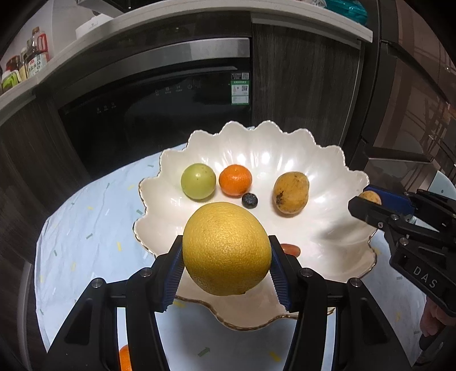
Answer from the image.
<question>Is the big yellow fruit at (225, 244) found to the left or right of the white scalloped bowl at (333, 241) in this wrist-cam image? Return JSON.</question>
<answer>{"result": "left"}</answer>
<question>To end up at the white scalloped bowl at (333, 241), should the blueberry be nudged left or right? Return JSON.</question>
<answer>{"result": "right"}</answer>
<question>Taking the orange at (235, 179) as the fixed target, in which direction, right or left, must the white scalloped bowl at (333, 241) travel within the frame? Return JSON.</question>
<answer>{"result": "left"}</answer>
<question>Which vertical direction in the frame gets the orange at (235, 179) over to the big yellow fruit at (225, 244)? Return JSON.</question>
<answer>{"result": "down"}</answer>
<question>Quick one: the orange at (235, 179) wider than 2 cm? Return JSON.</question>
<answer>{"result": true}</answer>
<question>To be at the big yellow fruit at (225, 244), must the blueberry go farther from the camera or closer to it? Return JSON.</question>
<answer>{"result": "closer"}</answer>
<question>On the screen, which way vertically is the orange at (235, 179) from the white scalloped bowl at (333, 241)? Up or down? Return JSON.</question>
<answer>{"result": "up"}</answer>
<question>How does the white scalloped bowl at (333, 241) compare with the big yellow fruit at (225, 244) in distance from the camera? Answer farther or closer. Return JSON.</question>
<answer>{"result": "farther"}</answer>
